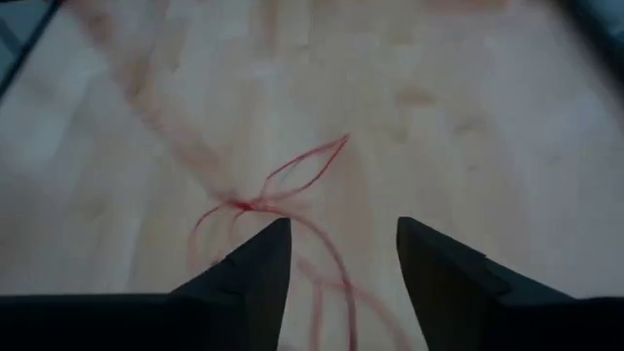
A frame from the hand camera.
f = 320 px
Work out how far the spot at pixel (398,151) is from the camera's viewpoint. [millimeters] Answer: 302mm.
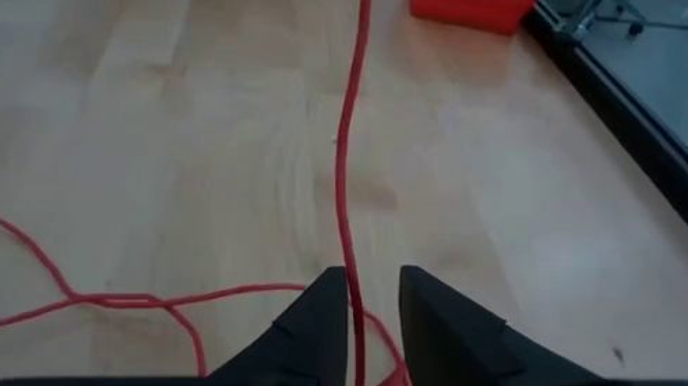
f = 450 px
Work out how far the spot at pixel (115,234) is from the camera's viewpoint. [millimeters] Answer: 191mm.
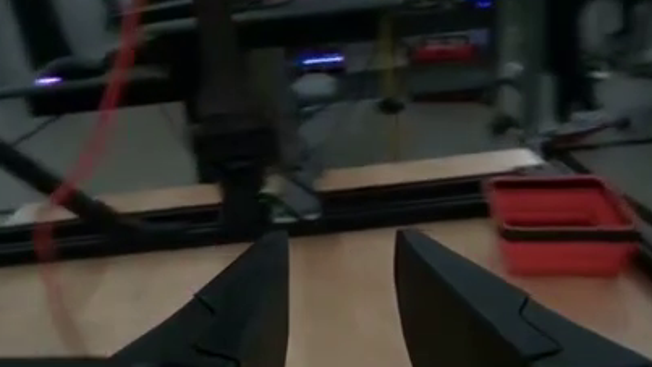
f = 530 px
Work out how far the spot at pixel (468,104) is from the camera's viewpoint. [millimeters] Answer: 3291mm.
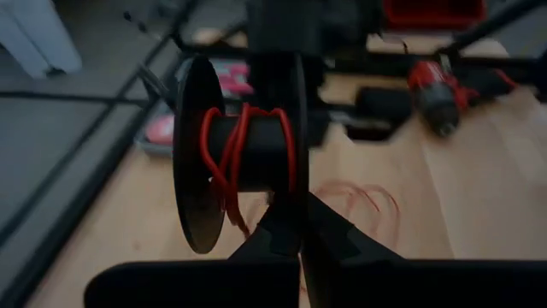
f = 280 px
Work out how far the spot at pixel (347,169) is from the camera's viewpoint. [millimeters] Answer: 417mm.
